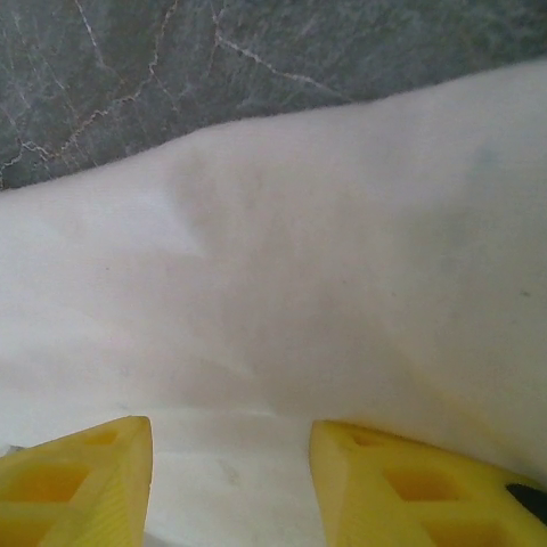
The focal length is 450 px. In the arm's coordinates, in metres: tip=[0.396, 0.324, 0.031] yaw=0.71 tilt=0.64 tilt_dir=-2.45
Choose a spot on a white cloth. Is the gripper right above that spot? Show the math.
White cloth: at (378, 264)
Going straight down, the gripper lands at: (261, 412)
Gap right in the picture ~ 0.021 m
Gap up in the picture ~ 0.041 m
Picture right, in the arm's axes = (cos(yaw), sin(yaw)) = (cos(0.71), sin(0.71)) = (0.758, 0.652)
Picture up, in the arm's axes = (-sin(yaw), cos(yaw)) = (-0.652, 0.758)
Move = gap right * picture right + gap up * picture up = 0.021 * (0.758, 0.652) + 0.041 * (-0.652, 0.758) = (-0.011, 0.045) m
Target = tip + move = (0.396, 0.324) + (-0.011, 0.045) = (0.385, 0.369) m
Length of the move = sqrt((-0.011)**2 + 0.045**2) = 0.046 m
Lined up (within 0.02 m)? 0.046 >= 0.02, so no
